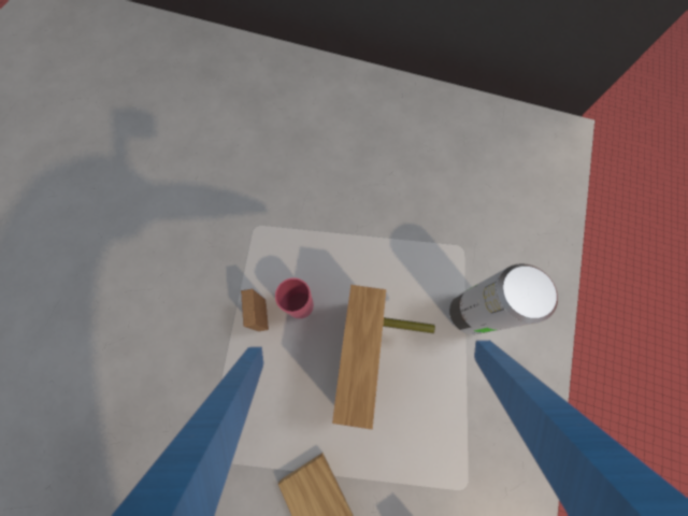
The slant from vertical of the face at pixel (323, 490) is 90°.
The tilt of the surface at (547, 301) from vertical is 90°.
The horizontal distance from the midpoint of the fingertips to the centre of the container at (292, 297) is 8.9 cm.
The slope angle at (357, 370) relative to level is 0°.
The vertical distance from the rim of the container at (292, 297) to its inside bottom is 6.4 cm.
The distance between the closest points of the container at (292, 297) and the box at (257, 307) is 2.3 cm.
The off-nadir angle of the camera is 18°.
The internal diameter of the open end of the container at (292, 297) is 3.5 cm.
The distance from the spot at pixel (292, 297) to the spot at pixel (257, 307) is 6.1 cm.
